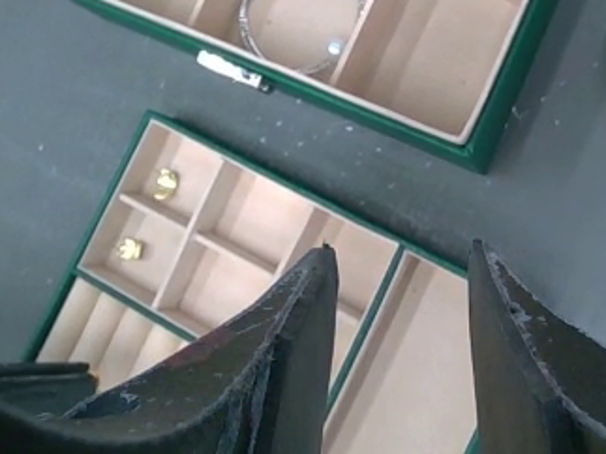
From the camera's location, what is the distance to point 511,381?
8.7 cm

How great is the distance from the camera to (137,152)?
1.267 feet

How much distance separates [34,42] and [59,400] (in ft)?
0.693

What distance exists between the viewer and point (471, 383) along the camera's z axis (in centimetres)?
33.7

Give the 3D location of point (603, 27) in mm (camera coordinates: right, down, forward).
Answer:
(142, -95, 327)

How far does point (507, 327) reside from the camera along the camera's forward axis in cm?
9.8

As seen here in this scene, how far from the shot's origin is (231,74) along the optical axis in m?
0.330

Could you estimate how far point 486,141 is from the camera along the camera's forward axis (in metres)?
0.311

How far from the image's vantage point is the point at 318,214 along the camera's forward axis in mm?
359

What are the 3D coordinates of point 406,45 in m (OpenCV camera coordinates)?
(0.051, -0.089, 0.355)

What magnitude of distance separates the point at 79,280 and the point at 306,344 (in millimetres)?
305

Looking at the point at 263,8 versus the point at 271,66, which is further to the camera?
the point at 263,8

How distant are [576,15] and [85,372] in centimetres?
27.4

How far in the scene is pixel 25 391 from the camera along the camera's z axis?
318 millimetres

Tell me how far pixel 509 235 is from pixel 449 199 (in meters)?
0.033

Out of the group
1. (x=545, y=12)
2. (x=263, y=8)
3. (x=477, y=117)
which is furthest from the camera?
(x=263, y=8)

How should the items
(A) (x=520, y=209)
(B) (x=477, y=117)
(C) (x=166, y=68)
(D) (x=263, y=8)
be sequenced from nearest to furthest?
(B) (x=477, y=117) → (A) (x=520, y=209) → (D) (x=263, y=8) → (C) (x=166, y=68)

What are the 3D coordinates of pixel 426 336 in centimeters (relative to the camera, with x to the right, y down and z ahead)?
(5.8, 5.1, 34.4)

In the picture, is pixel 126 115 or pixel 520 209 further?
pixel 126 115

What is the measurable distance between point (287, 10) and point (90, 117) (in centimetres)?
12.5

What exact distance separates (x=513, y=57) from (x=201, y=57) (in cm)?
13.9

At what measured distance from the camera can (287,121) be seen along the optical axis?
1.241 ft

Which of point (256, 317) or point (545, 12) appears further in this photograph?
point (545, 12)
